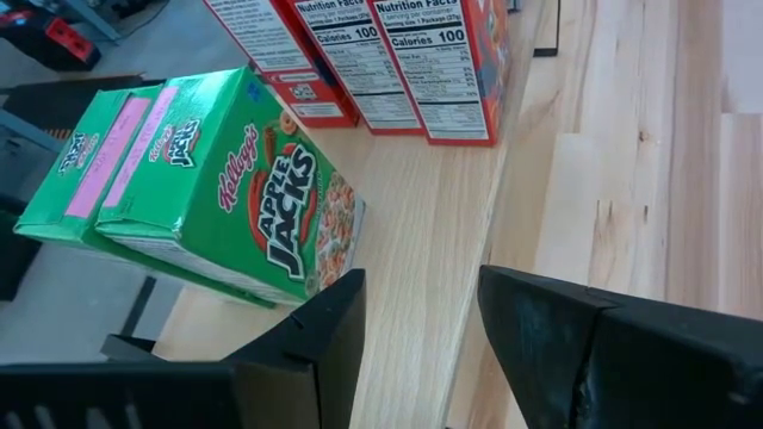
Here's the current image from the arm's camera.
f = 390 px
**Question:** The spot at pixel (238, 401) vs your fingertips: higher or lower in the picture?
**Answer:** lower

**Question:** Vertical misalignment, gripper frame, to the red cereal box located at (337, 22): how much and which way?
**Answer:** 8.1 cm up

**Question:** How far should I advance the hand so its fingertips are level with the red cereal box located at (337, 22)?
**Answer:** ~11.4 cm

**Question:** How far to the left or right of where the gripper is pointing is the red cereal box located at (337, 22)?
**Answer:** 3.4 cm to the left

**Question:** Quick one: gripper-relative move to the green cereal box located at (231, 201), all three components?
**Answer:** 7.3 cm to the left, 0.8 cm up, 5.3 cm forward

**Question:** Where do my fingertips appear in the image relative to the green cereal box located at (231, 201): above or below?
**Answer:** below

